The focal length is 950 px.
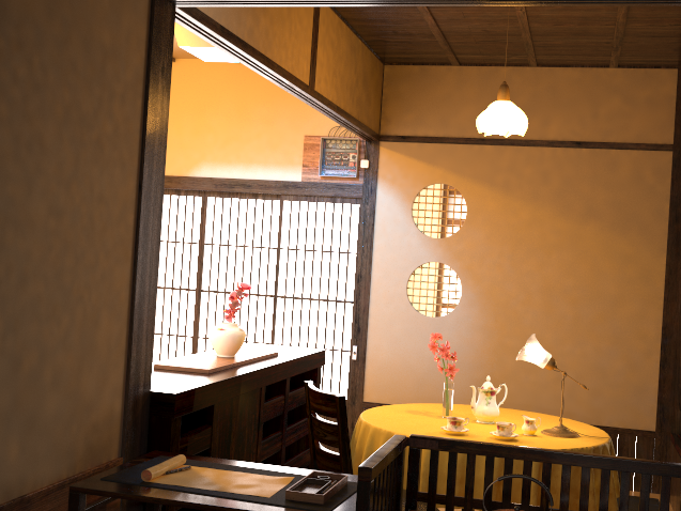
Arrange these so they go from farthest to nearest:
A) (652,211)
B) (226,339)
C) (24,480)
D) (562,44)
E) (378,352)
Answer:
(378,352) > (652,211) > (562,44) > (226,339) > (24,480)

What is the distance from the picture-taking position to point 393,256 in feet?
23.8

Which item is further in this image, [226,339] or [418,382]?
[418,382]

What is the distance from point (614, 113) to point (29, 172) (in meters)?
5.08

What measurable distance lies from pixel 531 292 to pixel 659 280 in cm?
90

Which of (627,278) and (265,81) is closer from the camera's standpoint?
(627,278)

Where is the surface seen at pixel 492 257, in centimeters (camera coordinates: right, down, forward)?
(113, 1, 706)

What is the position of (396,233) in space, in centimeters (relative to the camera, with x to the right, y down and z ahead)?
(43, -17, 724)

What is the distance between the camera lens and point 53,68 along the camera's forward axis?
285 centimetres

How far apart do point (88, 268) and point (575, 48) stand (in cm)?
433

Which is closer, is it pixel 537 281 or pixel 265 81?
pixel 537 281

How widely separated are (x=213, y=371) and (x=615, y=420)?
366 cm

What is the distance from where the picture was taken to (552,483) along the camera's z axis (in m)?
4.44

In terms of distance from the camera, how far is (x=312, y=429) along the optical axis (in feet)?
14.1

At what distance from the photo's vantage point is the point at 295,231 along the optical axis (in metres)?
9.44

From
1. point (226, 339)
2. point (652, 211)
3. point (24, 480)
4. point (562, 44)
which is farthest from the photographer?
point (652, 211)

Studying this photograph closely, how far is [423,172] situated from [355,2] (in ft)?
12.7

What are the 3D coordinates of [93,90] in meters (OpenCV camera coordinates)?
(-0.80, -0.54, 3.09)

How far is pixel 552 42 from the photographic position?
6.27m

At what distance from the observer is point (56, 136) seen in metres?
2.89

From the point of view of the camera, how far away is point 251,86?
7.55 m

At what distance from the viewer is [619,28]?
5.76 meters

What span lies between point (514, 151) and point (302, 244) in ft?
9.76
